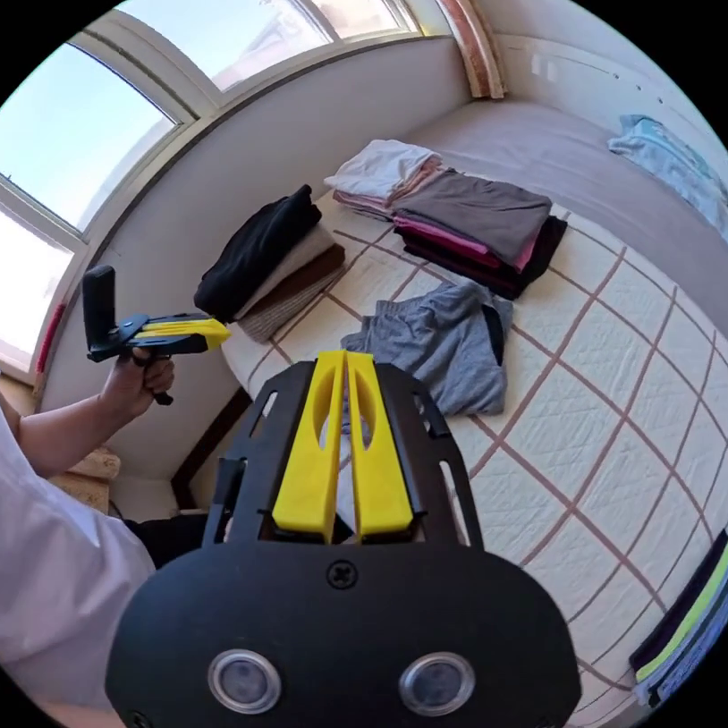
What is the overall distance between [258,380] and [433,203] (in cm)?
51.3

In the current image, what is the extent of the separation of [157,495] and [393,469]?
1.43 m

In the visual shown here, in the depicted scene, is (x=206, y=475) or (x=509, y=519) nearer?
(x=509, y=519)

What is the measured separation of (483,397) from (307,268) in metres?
0.42

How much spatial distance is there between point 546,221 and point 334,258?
0.47 m

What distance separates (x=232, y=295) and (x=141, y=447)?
99.2 cm

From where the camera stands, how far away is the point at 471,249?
1.236ft

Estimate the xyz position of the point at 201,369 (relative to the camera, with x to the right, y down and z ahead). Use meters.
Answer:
(-0.689, 0.011, 0.927)

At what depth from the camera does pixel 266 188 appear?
697mm

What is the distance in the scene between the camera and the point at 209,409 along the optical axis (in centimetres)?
103.0

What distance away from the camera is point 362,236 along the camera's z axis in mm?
595

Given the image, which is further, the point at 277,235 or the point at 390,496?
the point at 277,235

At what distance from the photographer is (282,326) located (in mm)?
559

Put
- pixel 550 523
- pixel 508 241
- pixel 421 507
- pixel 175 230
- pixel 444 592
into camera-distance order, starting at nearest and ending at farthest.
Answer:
pixel 444 592, pixel 421 507, pixel 550 523, pixel 508 241, pixel 175 230

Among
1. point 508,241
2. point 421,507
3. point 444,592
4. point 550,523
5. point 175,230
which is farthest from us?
point 175,230

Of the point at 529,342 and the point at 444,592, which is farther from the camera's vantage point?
the point at 529,342

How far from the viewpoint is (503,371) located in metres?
0.33

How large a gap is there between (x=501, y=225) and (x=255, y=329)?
1.715 ft

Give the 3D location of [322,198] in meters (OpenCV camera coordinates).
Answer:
(-0.134, -0.575, 0.758)

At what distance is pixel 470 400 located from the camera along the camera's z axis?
334 mm

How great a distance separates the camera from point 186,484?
105.2 cm

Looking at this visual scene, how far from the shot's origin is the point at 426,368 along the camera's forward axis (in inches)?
14.83

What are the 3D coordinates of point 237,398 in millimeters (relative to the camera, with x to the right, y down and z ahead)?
(-607, 156, 1094)
